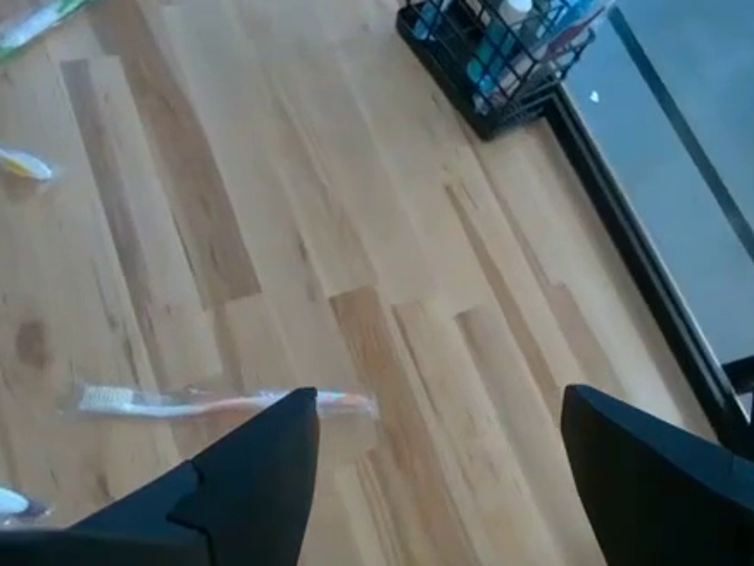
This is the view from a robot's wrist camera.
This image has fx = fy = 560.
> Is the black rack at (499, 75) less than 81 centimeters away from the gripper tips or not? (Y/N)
Y
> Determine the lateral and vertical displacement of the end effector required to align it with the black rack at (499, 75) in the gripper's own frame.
7.7 centimeters right / 7.7 centimeters up
